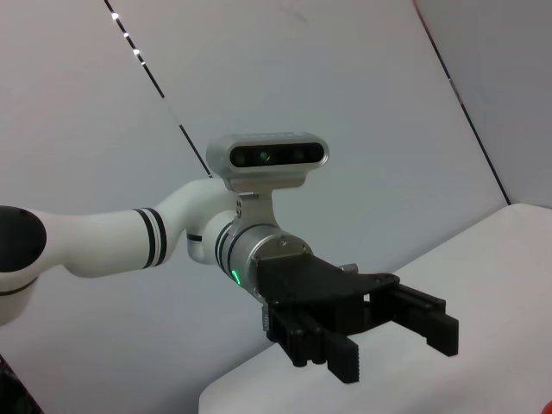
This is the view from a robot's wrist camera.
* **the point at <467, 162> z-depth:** 0.84 meters
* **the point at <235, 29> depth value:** 0.72 meters
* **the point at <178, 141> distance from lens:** 0.73 meters
